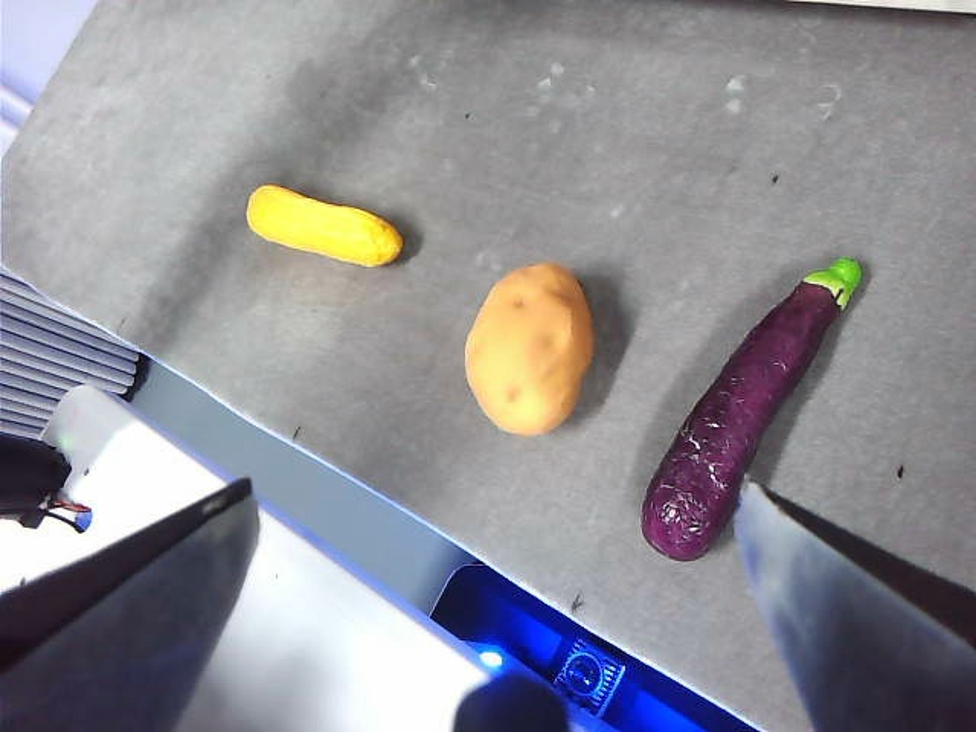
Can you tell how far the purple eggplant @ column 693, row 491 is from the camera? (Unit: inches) 12.1 inches.
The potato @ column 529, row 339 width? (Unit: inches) 2.5 inches.
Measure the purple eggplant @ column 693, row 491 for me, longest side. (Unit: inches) 6.0 inches.
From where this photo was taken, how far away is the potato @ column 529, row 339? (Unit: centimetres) 34.3 centimetres.
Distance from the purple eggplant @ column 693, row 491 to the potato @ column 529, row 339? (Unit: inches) 4.2 inches.
